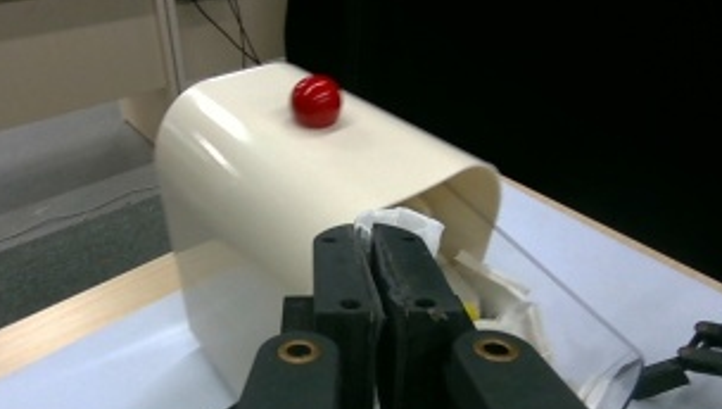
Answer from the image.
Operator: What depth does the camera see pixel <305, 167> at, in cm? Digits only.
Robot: 22.6
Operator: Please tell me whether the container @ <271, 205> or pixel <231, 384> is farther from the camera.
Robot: pixel <231, 384>
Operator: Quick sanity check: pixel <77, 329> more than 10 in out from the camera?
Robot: Yes.
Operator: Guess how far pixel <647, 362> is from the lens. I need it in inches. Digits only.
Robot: 16.4
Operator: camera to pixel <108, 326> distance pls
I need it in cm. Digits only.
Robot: 40.5
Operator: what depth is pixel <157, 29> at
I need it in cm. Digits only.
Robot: 148.8
